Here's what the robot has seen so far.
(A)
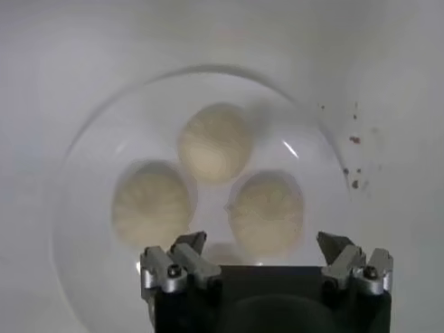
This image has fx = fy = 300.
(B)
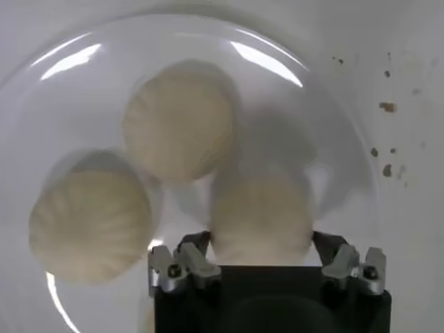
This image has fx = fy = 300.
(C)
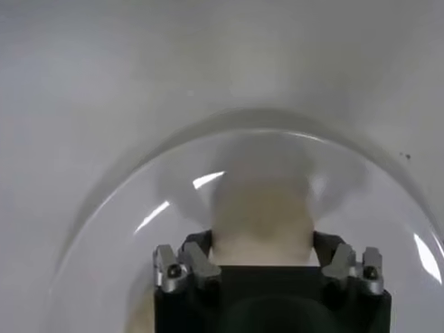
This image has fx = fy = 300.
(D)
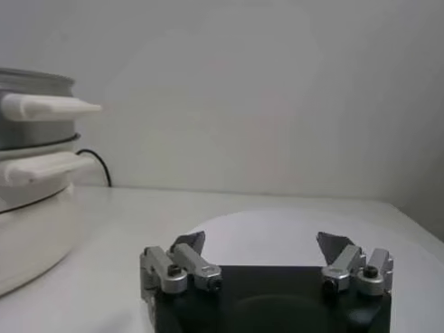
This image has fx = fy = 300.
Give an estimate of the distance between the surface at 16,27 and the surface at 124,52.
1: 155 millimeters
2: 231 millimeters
2
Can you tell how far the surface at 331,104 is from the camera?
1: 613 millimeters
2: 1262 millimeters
1
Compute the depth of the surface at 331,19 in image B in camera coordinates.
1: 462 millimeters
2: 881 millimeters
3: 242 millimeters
3
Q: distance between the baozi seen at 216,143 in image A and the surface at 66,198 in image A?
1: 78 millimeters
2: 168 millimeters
2
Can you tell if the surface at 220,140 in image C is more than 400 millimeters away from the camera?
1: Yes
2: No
2
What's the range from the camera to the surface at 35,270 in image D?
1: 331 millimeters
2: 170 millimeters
1
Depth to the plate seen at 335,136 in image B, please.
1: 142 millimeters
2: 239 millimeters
2
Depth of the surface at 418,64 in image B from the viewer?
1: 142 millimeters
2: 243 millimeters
2
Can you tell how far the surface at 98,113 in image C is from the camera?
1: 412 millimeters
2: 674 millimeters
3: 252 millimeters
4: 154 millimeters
3
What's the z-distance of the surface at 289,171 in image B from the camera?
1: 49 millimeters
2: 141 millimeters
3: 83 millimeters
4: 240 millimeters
4
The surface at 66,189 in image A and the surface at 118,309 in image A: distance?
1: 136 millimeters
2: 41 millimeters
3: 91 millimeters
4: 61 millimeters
1
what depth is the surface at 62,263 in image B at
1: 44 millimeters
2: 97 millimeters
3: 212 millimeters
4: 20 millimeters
3
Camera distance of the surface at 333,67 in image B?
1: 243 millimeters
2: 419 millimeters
1
